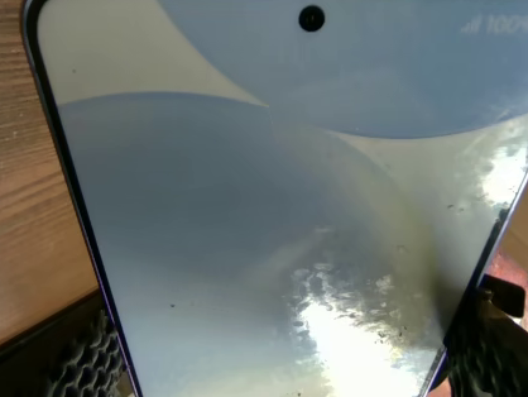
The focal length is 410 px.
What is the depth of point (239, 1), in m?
0.054
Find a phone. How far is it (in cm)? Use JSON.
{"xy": [301, 111], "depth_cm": 6.3}
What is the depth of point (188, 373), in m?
0.099
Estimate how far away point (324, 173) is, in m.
0.069
